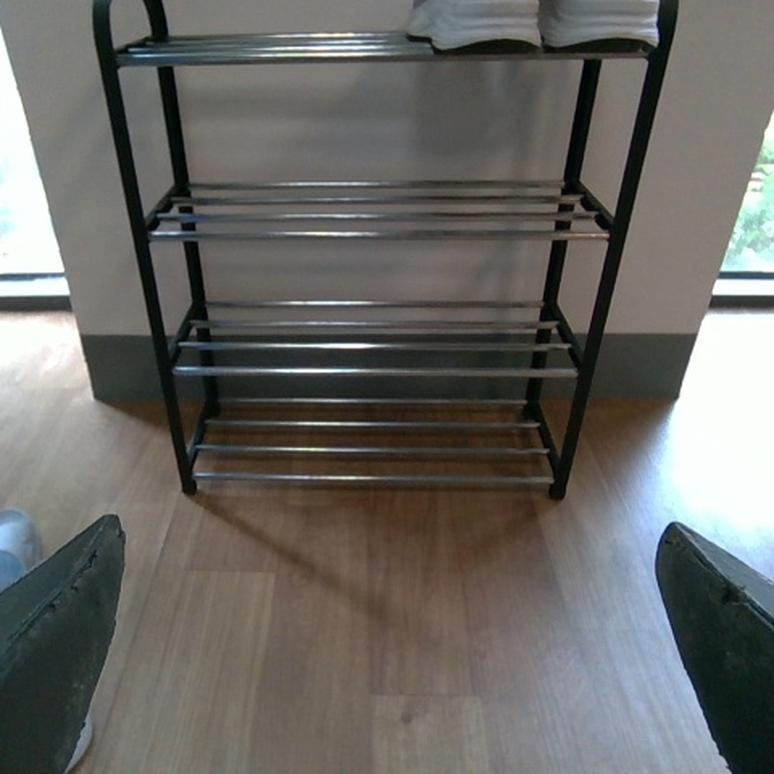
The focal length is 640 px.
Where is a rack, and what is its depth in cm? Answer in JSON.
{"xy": [444, 434], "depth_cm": 96.2}
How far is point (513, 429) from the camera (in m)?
0.973
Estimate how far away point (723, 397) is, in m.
1.050
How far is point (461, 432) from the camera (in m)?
0.967
